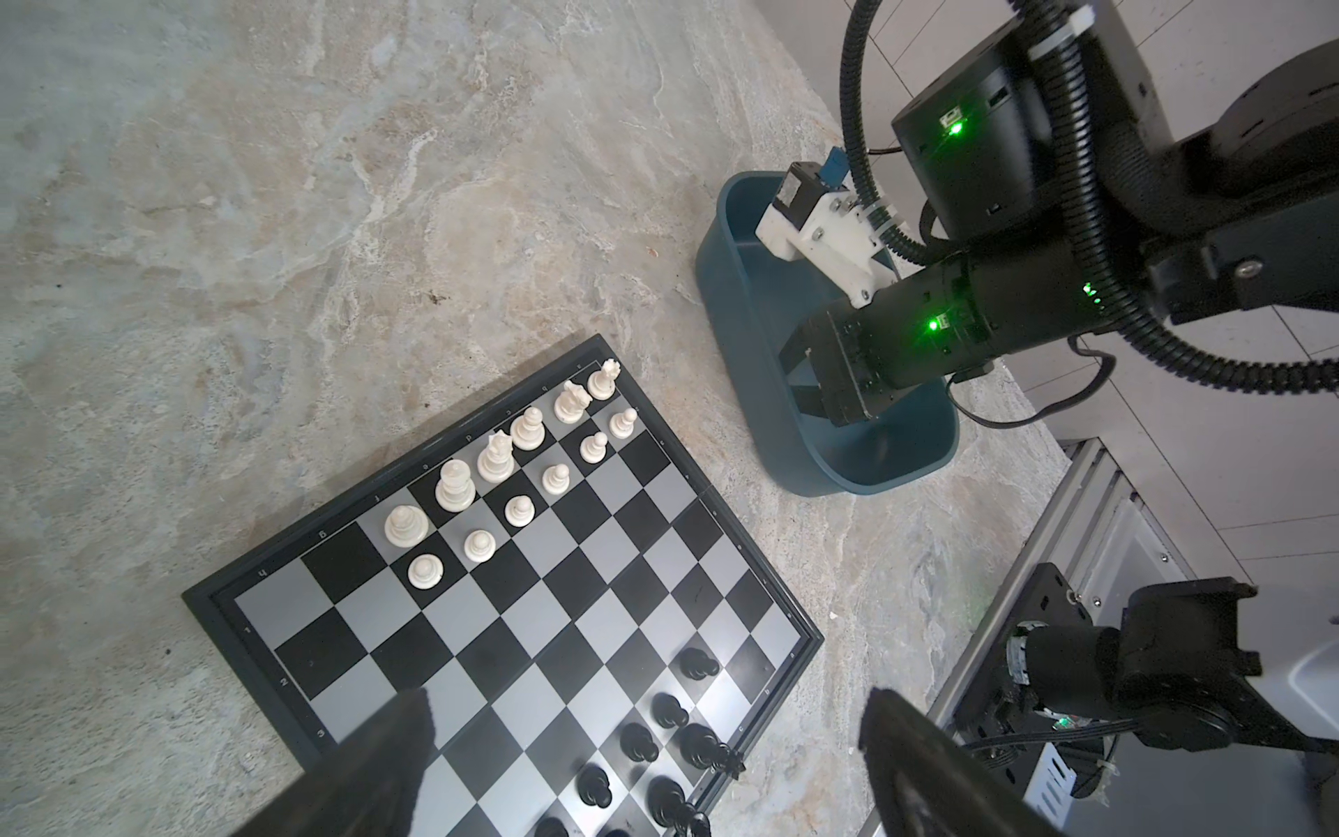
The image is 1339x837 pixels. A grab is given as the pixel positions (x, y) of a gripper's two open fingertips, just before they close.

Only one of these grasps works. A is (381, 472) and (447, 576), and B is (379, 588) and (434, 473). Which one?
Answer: A

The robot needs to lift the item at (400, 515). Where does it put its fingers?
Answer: [[374, 479], [442, 575]]

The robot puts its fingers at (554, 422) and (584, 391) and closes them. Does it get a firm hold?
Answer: Yes

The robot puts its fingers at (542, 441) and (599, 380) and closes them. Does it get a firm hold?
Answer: No

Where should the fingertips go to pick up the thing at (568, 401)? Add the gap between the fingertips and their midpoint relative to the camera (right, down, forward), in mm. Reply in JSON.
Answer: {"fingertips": [[546, 377], [591, 439]], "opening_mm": 46, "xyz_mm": [-49, -22, 292]}

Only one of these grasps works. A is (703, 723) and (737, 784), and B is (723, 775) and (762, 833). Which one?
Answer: A

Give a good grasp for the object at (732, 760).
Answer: [[707, 792], [728, 723]]

